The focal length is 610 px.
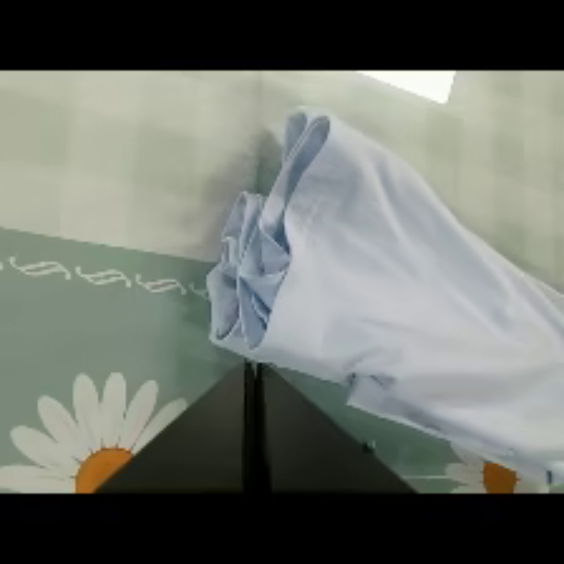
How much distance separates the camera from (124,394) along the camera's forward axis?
1.106ft

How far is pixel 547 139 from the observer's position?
0.55 metres

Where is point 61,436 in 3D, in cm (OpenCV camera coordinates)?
(-10.6, 7.7, 31.9)

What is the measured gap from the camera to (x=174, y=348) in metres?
0.35

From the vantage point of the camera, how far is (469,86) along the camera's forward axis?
0.51 meters

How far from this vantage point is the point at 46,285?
32.4cm

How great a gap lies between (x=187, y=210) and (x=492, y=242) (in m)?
0.27

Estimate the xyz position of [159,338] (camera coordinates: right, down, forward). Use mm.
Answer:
(-60, 27, 351)

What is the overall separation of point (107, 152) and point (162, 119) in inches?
1.67

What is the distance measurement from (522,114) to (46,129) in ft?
1.35

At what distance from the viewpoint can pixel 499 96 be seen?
1.726 ft

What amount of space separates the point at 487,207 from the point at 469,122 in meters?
0.07

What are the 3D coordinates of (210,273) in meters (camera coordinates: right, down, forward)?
(-0.032, -0.011, 0.371)

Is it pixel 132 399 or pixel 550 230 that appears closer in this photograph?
pixel 132 399

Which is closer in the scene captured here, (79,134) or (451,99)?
(79,134)

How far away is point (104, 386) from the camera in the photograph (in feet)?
1.09

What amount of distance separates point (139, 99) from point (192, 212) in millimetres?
74

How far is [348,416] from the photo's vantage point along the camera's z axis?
0.41 metres

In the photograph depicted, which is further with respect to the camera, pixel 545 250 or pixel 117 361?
pixel 545 250

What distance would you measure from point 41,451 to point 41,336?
2.36 inches

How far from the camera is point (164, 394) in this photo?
13.71 inches
